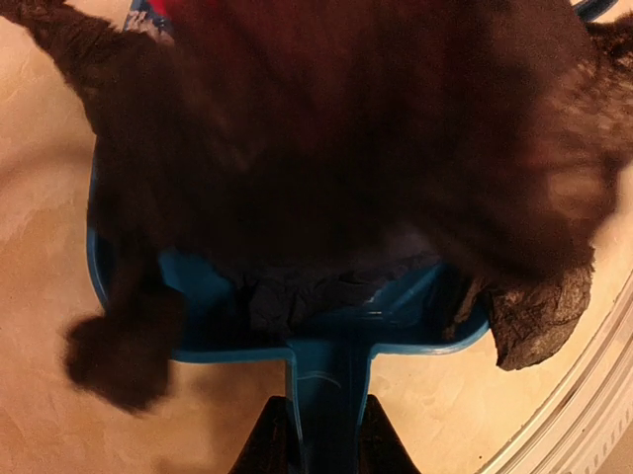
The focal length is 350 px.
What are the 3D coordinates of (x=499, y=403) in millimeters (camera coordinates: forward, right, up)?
(126, 79, -72)

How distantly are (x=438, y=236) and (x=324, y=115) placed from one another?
49 millimetres

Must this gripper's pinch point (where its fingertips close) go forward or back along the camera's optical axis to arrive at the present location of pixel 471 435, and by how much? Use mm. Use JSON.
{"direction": "forward", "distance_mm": 28}

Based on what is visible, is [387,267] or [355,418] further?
[387,267]

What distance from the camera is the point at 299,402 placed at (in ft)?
0.256

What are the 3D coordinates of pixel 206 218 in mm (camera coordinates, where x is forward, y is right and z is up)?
(92, -30, 5)

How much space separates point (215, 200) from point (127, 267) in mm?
31

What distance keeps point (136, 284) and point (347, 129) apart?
0.074 metres

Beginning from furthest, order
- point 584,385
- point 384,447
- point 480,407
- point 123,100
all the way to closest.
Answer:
point 584,385 > point 480,407 > point 123,100 > point 384,447

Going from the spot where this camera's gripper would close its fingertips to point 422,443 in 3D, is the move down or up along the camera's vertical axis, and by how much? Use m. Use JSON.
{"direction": "down", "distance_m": 0.030}

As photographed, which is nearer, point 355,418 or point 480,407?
point 355,418

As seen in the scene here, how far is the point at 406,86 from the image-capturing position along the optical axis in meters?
0.100

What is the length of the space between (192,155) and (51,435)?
4.18 inches

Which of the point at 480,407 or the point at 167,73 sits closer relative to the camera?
the point at 167,73

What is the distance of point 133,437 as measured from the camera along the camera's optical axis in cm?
8.9

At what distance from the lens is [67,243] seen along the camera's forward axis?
0.084 meters

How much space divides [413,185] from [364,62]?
0.133 feet

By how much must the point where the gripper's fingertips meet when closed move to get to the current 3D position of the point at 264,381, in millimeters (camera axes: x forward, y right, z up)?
(6, -17, 7)

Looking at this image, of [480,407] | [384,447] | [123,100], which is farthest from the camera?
[480,407]

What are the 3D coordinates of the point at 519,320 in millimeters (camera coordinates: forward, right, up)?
(84, 56, -23)

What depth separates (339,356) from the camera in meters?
0.083

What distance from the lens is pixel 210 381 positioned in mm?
96

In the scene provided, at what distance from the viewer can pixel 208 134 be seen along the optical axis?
0.300 feet

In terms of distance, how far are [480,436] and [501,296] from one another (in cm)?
8.2

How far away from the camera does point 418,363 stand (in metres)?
0.114

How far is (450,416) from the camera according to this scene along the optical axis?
11.9 cm

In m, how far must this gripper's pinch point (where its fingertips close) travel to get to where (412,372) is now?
0.038
